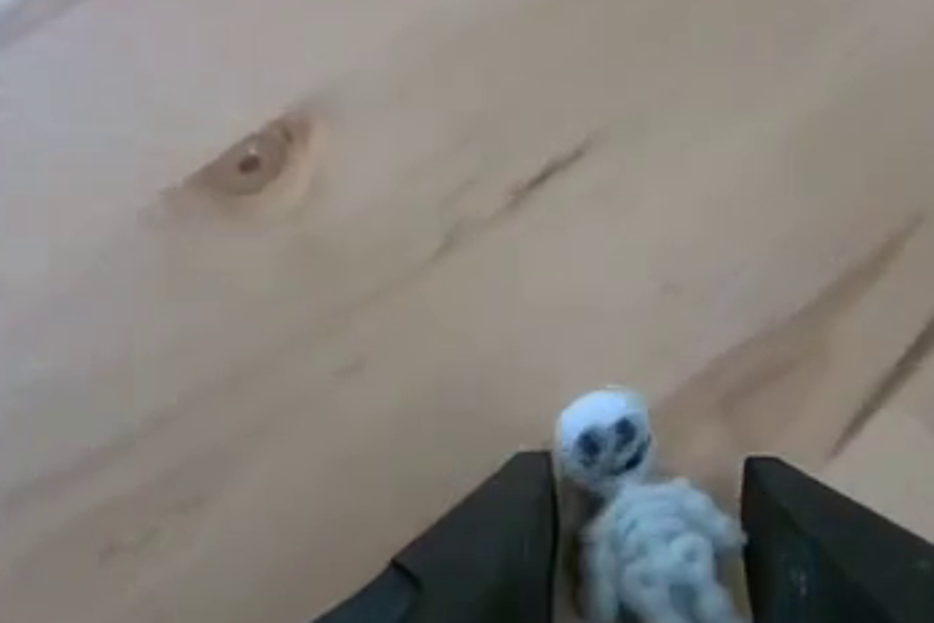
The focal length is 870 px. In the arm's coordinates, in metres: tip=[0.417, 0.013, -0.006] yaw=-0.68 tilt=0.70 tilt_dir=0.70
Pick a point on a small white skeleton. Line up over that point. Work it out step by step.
Small white skeleton: pixel (648, 554)
Going straight down, the gripper lands at: (649, 493)
Offset right in the image ≈ -0.002 m
Offset up in the image ≈ -0.008 m
Image right, in the arm's axes = (cos(yaw), sin(yaw)) = (cos(-0.68), sin(-0.68)) = (0.778, -0.629)
Image up, in the arm's axes = (-sin(yaw), cos(yaw)) = (0.629, 0.778)
Move = offset right · image right + offset up · image up = -0.002 · (0.778, -0.629) + (-0.008) · (0.629, 0.778) = (-0.007, -0.005) m
New position = tip + move = (0.417, 0.013) + (-0.007, -0.005) = (0.410, 0.008) m
Distance to move = √((-0.007)² + (-0.005)²) = 0.009 m
Lined up to begin with (within 0.02 m)? 0.009 < 0.02, so yes
